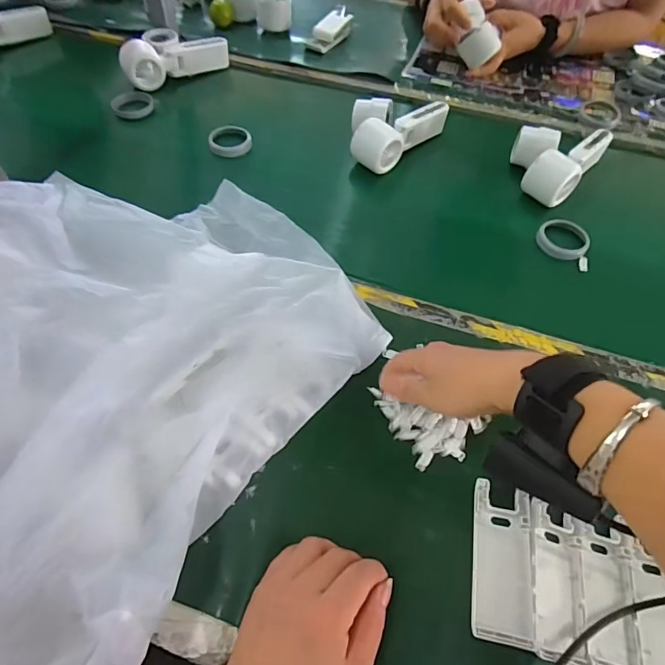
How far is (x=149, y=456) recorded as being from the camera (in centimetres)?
34.3

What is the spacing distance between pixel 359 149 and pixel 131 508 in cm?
49.0

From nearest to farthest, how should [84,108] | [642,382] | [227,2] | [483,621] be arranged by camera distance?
[483,621]
[642,382]
[227,2]
[84,108]

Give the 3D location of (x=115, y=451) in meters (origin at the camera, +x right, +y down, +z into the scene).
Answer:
(-0.162, 0.089, 0.340)

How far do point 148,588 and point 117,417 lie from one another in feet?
0.435

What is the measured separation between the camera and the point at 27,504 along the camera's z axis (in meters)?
0.296

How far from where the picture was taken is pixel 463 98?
734 mm

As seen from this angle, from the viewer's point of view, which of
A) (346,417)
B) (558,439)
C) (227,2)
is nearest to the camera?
(558,439)

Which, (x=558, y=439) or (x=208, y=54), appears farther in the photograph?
(x=208, y=54)

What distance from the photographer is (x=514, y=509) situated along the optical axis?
1.123 ft

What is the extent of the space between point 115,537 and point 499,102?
2.565 ft

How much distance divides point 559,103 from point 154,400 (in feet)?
2.451

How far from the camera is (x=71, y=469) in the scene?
32.2 cm

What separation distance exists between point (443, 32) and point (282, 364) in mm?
664

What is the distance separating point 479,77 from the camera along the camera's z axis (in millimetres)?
785

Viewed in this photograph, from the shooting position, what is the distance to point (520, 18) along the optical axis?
75.7 cm

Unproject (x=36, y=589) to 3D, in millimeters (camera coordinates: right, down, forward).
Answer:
(-171, 149, 263)

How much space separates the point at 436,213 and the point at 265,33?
1.798 ft

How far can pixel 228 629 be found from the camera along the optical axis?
0.304 meters

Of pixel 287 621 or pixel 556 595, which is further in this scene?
pixel 556 595

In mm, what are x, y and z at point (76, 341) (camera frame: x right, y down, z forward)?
(-205, 7, 364)

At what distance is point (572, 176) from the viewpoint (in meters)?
0.562

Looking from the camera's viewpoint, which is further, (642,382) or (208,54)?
(208,54)
